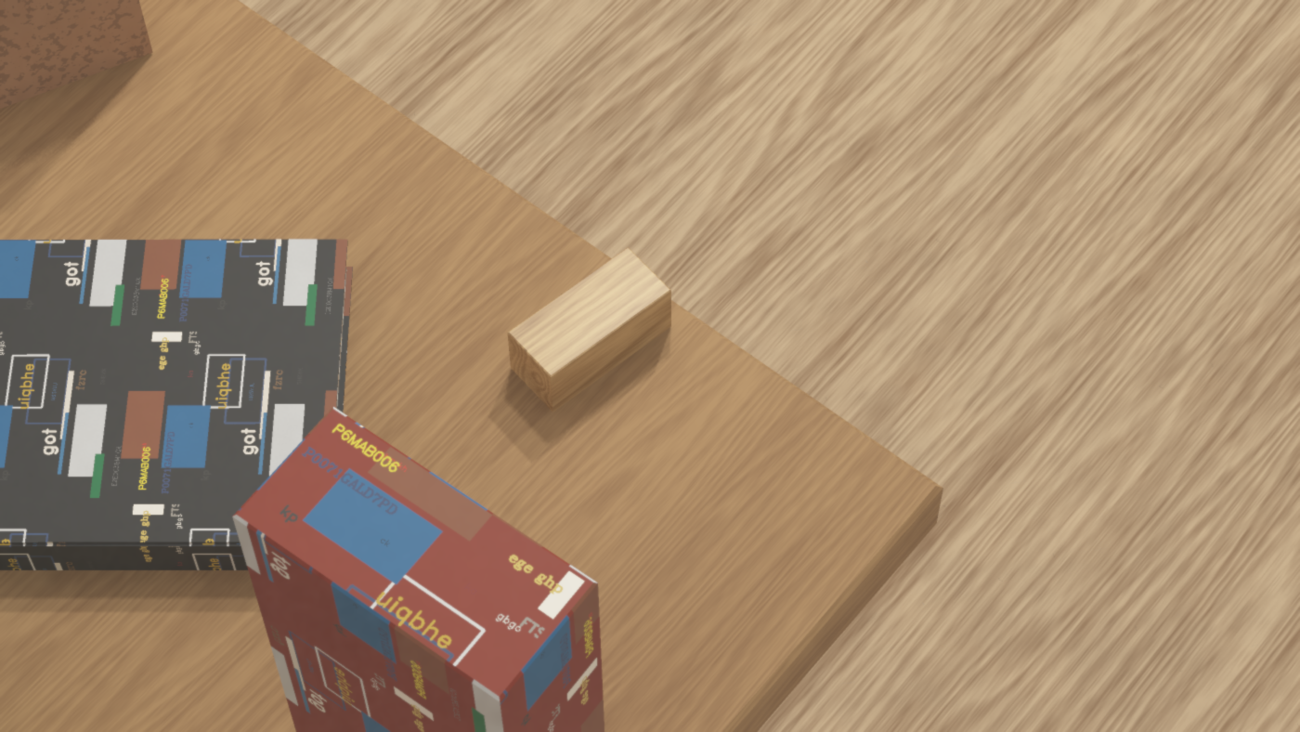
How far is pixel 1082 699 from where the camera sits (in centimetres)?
172.3

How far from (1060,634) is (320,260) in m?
0.929

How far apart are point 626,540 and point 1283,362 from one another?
3.479 feet

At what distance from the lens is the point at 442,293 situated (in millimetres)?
941

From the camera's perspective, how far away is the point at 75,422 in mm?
893

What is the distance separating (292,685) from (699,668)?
145mm

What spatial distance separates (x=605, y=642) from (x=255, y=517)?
19.9cm

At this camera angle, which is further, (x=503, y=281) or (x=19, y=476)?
(x=503, y=281)

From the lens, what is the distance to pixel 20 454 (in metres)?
0.887

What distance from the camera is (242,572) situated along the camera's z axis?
2.904 ft

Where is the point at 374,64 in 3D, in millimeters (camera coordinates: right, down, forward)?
(-204, -223, 1985)

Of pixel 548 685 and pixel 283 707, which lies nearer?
pixel 548 685

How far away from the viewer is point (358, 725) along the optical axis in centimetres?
77.4

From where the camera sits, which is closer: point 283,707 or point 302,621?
point 302,621

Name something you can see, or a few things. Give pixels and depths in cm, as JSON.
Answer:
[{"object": "block", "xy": [590, 329], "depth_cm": 90.5}]

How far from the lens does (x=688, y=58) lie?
1.987 meters

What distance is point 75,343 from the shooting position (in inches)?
35.79

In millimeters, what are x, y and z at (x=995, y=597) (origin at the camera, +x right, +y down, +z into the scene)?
(227, 152, 1760)
